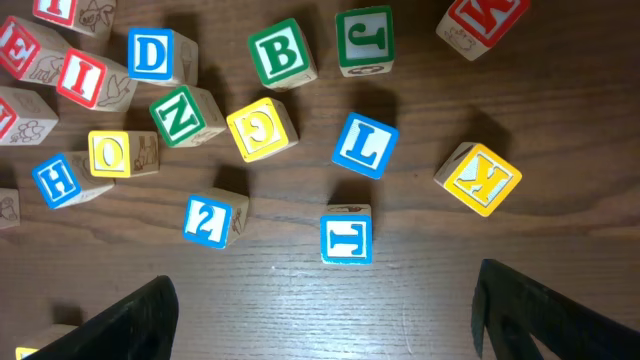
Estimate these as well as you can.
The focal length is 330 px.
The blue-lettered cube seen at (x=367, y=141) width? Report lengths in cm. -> 3.0 cm.
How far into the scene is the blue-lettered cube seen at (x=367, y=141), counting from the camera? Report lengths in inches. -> 7.1 in.
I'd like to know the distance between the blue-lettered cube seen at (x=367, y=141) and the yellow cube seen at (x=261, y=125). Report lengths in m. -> 0.062 m.
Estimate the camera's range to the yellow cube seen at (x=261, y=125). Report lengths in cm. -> 19.0 cm.
